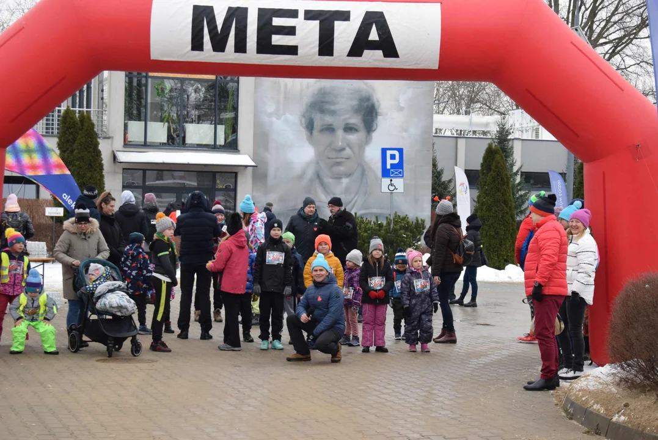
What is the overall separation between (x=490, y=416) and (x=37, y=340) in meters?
6.47

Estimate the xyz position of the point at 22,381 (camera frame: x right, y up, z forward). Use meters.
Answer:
(-3.11, -1.64, 8.77)

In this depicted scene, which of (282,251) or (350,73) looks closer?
(350,73)

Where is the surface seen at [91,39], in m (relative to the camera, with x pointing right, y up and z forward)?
(-2.51, 1.91, 9.16)

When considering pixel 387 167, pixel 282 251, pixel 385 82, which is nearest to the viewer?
pixel 282 251

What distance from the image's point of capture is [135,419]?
734 centimetres

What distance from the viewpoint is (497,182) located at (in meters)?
27.6

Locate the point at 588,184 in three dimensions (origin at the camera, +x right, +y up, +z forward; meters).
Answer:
(3.05, 0.42, 10.18)

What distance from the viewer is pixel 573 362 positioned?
9.55 m

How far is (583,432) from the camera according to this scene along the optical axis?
24.0ft

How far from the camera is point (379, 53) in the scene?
945cm

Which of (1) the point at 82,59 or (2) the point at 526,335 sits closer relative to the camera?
(1) the point at 82,59

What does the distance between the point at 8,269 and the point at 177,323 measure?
3137mm

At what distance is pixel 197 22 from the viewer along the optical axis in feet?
30.7

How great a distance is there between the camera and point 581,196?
96.4ft

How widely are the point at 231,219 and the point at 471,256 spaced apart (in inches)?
238

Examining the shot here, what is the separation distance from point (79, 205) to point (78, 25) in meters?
3.34

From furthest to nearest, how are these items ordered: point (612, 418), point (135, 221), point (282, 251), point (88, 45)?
point (135, 221) → point (282, 251) → point (88, 45) → point (612, 418)

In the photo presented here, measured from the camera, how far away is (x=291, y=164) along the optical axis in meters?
32.8

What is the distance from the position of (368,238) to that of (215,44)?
1166 cm

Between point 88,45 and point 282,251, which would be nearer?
point 88,45

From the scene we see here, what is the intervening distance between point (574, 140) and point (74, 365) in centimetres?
619

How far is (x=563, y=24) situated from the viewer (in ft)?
31.3
